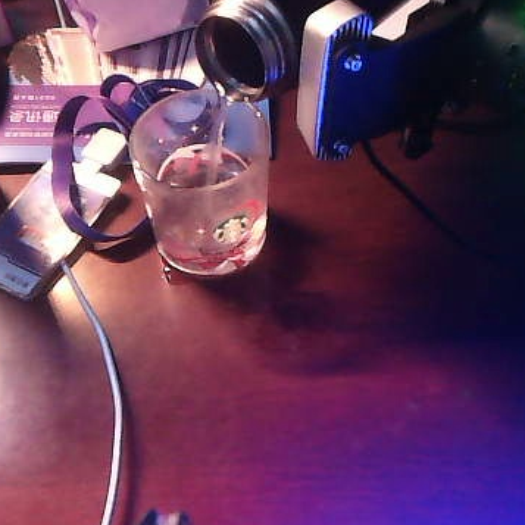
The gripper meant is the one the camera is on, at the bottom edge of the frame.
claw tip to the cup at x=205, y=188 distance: 10in
